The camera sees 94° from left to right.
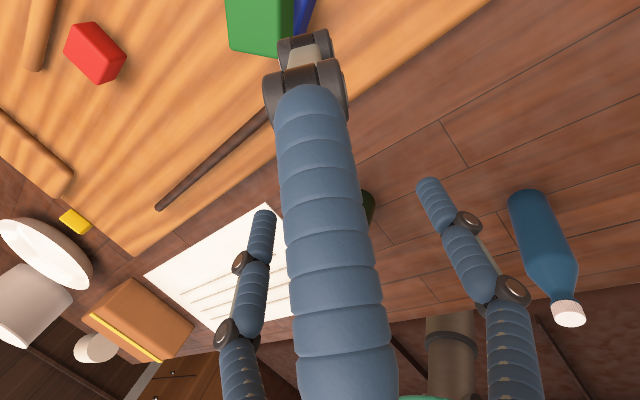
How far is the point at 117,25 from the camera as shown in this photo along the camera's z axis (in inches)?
19.75

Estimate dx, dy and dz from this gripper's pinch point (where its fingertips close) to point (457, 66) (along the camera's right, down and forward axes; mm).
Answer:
(179, -163, 234)

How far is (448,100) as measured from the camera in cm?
43.8

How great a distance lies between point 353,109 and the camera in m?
0.489

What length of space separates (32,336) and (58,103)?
1287mm

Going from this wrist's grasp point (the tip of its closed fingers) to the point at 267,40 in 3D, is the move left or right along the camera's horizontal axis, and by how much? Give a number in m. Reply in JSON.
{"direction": "left", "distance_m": 0.071}

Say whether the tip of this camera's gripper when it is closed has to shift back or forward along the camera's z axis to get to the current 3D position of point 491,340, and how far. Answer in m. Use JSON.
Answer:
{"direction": "back", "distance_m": 0.063}

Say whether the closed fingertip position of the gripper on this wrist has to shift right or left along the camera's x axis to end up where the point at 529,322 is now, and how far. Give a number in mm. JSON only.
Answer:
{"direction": "right", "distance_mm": 72}

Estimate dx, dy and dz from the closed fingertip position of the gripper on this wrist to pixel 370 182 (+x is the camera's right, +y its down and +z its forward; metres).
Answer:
(0.086, -0.014, 0.387)

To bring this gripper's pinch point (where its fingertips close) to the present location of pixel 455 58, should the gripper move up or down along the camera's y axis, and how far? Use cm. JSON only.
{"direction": "up", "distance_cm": 17.2}

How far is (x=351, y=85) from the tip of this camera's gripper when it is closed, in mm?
310

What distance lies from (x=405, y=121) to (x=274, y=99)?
447mm

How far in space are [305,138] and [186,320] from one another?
1.353m

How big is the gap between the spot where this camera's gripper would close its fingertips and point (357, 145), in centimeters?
36.3

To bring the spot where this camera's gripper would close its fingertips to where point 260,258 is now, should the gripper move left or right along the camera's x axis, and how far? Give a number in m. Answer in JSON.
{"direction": "left", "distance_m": 0.044}

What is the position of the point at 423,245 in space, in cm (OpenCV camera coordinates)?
(21.2, 9.3, 61.3)

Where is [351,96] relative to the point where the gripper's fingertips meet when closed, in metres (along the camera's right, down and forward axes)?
(0.039, -0.138, 0.279)

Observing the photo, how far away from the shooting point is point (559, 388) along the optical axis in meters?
1.325

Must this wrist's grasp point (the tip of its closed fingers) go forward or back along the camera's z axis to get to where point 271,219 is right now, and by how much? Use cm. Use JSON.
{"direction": "forward", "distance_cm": 1.9}

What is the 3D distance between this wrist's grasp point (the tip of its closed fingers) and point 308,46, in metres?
0.087
